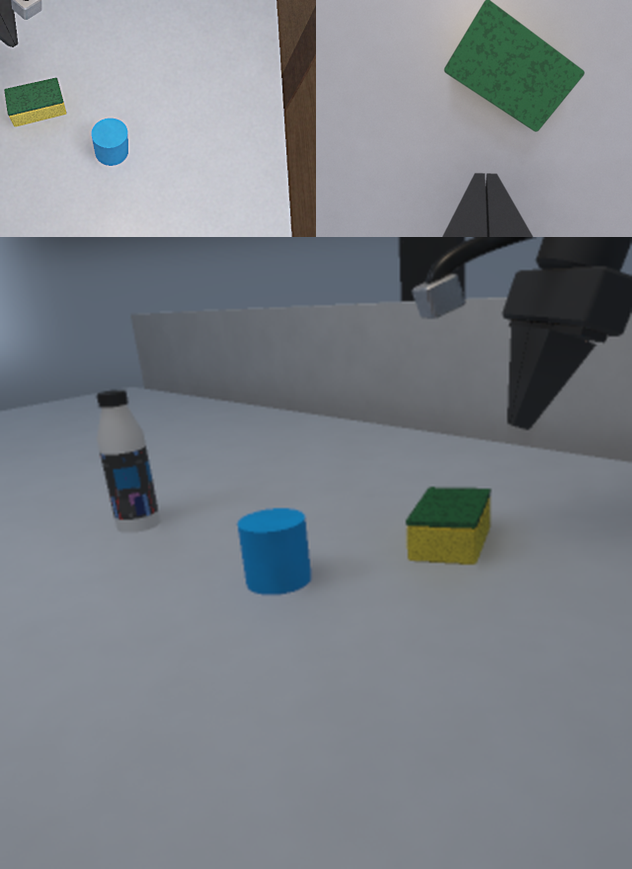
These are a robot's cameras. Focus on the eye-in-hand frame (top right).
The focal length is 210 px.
From the lens, point column 550, row 113 is about 167 mm away.
In this photo, of the sponge at pixel column 512, row 67 and point column 585, row 85, the one closer to the camera is the sponge at pixel column 512, row 67.
Point column 336, row 78 and the sponge at pixel column 512, row 67 sit about 168 mm from each other.
Point column 419, row 43 has a depth from the camera of 189 mm.
The z-distance from the camera to point column 437, row 233 is 256 mm.
The camera sees point column 336, row 78 at a depth of 200 mm.
The distance between the lens and point column 345, row 51 is 193 mm.
